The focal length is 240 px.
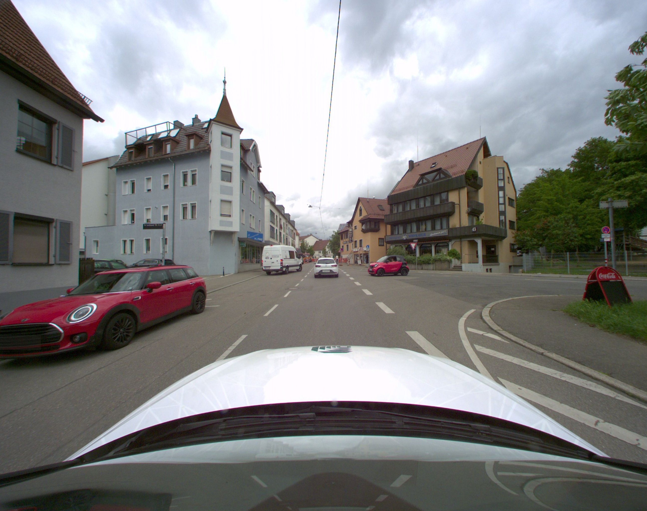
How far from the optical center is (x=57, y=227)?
25.3 feet

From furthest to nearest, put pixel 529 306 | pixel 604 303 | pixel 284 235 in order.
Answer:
pixel 284 235, pixel 529 306, pixel 604 303

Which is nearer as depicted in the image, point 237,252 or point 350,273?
point 350,273

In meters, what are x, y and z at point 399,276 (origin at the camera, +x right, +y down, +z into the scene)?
(5.07, 1.56, 17.25)

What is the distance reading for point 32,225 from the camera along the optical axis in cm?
714

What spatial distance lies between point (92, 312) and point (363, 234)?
39.0 metres

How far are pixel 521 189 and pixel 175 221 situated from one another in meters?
45.9

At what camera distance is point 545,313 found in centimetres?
591

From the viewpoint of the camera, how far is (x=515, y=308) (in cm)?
650

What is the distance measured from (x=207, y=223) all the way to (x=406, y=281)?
55.9 ft

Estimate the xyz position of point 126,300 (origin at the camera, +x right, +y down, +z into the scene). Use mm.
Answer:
(-3846, 864, 4616)

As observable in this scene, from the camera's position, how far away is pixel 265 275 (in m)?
21.3

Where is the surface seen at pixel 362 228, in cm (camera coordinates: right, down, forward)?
(592, -435, 4228)

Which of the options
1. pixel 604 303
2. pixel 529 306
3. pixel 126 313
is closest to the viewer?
pixel 126 313

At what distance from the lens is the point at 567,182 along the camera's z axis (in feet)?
89.1

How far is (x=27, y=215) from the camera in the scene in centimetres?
691

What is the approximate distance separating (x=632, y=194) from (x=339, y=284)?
19.3 metres

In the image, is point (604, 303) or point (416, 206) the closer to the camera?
point (604, 303)

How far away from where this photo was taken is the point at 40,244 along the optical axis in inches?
290

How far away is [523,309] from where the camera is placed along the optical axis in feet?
20.9

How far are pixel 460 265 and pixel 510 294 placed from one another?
1508 cm

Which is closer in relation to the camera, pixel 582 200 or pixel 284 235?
pixel 582 200

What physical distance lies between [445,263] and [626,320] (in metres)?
19.8
